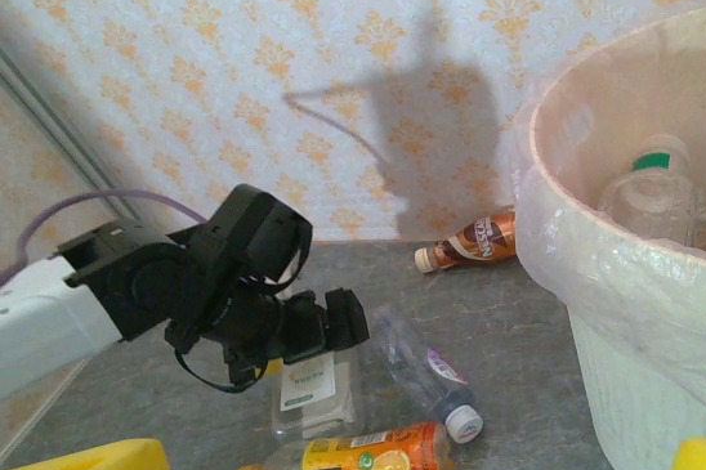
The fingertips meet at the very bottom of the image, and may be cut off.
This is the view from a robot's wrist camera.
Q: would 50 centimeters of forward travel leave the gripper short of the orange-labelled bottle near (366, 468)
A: no
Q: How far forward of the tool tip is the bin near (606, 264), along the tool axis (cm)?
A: approximately 12.5 centimeters
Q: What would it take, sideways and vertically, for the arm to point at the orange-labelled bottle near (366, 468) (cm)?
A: 4.4 centimeters left / 26.5 centimeters down
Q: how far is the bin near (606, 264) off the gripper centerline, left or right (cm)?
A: 8.0 centimeters right
